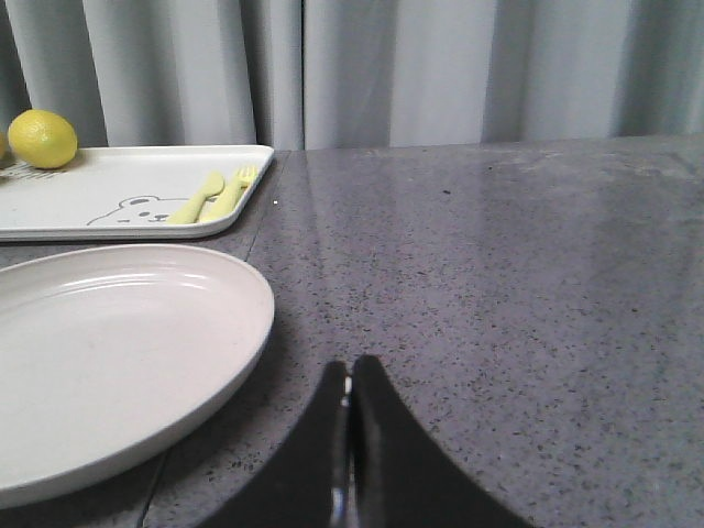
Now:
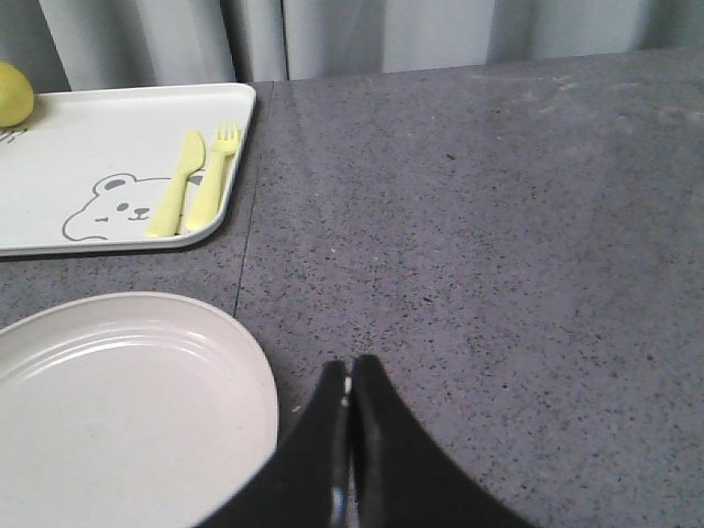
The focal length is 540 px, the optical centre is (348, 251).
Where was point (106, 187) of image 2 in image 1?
[131, 203]
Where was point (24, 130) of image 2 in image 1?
[63, 171]
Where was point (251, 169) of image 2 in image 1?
[264, 196]
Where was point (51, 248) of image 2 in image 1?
[73, 230]
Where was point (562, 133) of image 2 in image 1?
[548, 180]
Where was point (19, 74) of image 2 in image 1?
[68, 124]
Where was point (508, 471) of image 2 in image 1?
[496, 378]
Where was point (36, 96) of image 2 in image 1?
[79, 149]
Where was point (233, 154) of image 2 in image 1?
[248, 185]
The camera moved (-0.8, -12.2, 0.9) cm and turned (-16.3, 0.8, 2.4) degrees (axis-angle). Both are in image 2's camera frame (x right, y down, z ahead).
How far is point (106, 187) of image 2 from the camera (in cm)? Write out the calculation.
Same point in image 1: (131, 203)
Lens distortion: small
Corrected for the turn = (131, 203) rotated by (16.3, -0.8, -2.4) degrees = (102, 49)
Shift in y = 49 − 187 = -138 px
Pixels from centre = 49 − 251 = -202 px
Depth = (focal length × move down − pixels from centre × move ahead) / shift = (540 × (-12.2) − (-202) × 0.9) / (-138) = (-6588 − (-181.8)) / (-138) = -6406.2 / (-138) = 46.4 cm
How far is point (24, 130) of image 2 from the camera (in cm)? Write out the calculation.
Same point in image 1: (63, 171)
Lens distortion: small
Corrected for the turn = (63, 171) rotated by (16.3, -0.8, -2.4) degrees = (21, 15)
Shift in y = 15 − 130 = -115 px
Pixels from centre = 15 − 251 = -236 px
Depth = (focal length × move down − pixels from centre × move ahead) / shift = (540 × (-12.2) − (-236) × 0.9) / (-115) = (-6588 − (-212.4)) / (-115) = -6375.6 / (-115) = 55.4 cm
